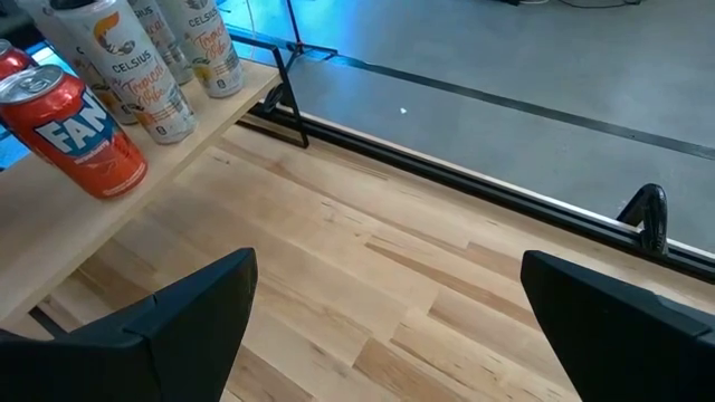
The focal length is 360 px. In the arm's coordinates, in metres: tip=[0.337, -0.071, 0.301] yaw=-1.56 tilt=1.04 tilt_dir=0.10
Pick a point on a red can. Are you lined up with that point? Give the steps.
Red can: at (16, 60)
Where the gripper would land if lowered vertically: below the picture
Gap right in the picture ~ -0.356 m
Gap up in the picture ~ 0.266 m
Picture right, in the arm's axes = (cos(yaw), sin(yaw)) = (cos(-1.56), sin(-1.56)) = (0.011, -1.000)
Picture up, in the arm's axes = (-sin(yaw), cos(yaw)) = (1.000, 0.011)
Move = gap right * picture right + gap up * picture up = -0.356 * (0.011, -1.000) + 0.266 * (1.000, 0.011) = (0.262, 0.359) m
Target = tip + move = (0.337, -0.071) + (0.262, 0.359) = (0.599, 0.288) m
Length of the move = sqrt(0.262**2 + 0.359**2) = 0.444 m
Lined up (within 0.02 m)? 0.444 >= 0.02, so no
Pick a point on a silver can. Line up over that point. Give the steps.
Silver can: at (209, 65)
Where the gripper would land if lowered vertically: below the picture
Gap right in the picture ~ -0.214 m
Gap up in the picture ~ 0.336 m
Picture right, in the arm's axes = (cos(yaw), sin(yaw)) = (cos(-1.56), sin(-1.56)) = (0.011, -1.000)
Picture up, in the arm's axes = (-sin(yaw), cos(yaw)) = (1.000, 0.011)
Move = gap right * picture right + gap up * picture up = -0.214 * (0.011, -1.000) + 0.336 * (1.000, 0.011) = (0.334, 0.218) m
Target = tip + move = (0.337, -0.071) + (0.334, 0.218) = (0.671, 0.147) m
Length of the move = sqrt(0.334**2 + 0.218**2) = 0.399 m
Already lined up (within 0.02 m)? 0.399 >= 0.02, so no
